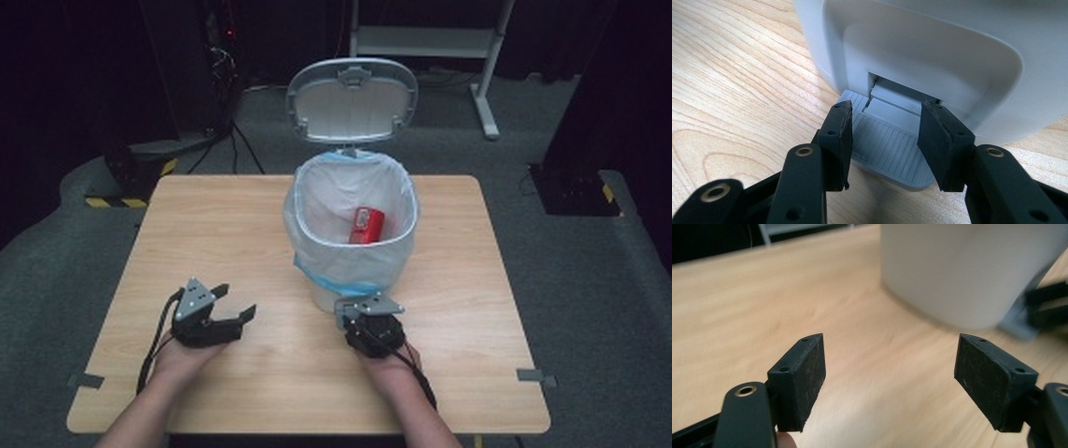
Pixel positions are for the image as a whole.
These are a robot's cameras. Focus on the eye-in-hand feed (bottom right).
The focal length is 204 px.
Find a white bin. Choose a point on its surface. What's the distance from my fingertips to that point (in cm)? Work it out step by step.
Where the fingertips would meet: pixel (887, 349), depth ≈ 11.4 cm
White bin: pixel (971, 266), depth ≈ 18.0 cm
Ahead = object depth - fingertip depth = 18.0 - 11.4 = 6.6 cm
Right of the fingertips ≈ 8.1 cm
Down from the fingertips ≈ -7.0 cm
Straight-line distance = √(ahead² + right² + down²) = √(6.6² + 8.1² + (-7.0)²) = 12.6 cm
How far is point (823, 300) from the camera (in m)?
0.265
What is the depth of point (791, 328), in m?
0.229
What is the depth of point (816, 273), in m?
0.313
